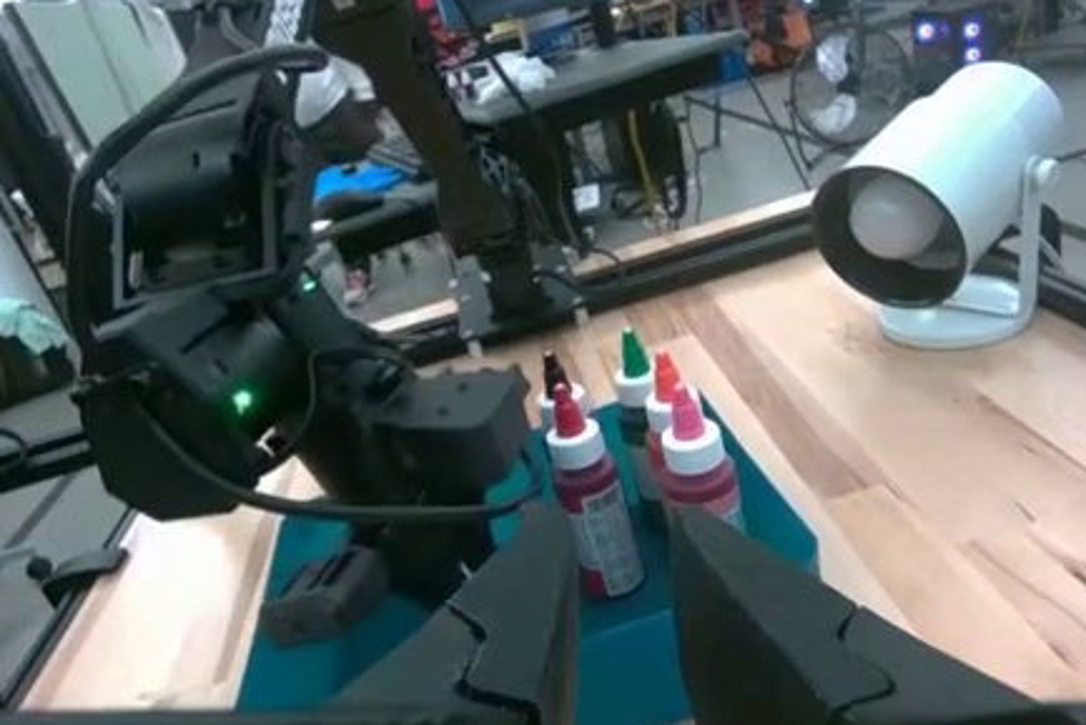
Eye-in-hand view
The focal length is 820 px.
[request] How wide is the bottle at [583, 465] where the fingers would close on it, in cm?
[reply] 3.0 cm
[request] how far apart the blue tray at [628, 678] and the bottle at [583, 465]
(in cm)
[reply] 10.5 cm
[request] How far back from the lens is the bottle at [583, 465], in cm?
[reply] 39.8 cm
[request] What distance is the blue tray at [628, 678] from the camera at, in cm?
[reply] 33.5 cm
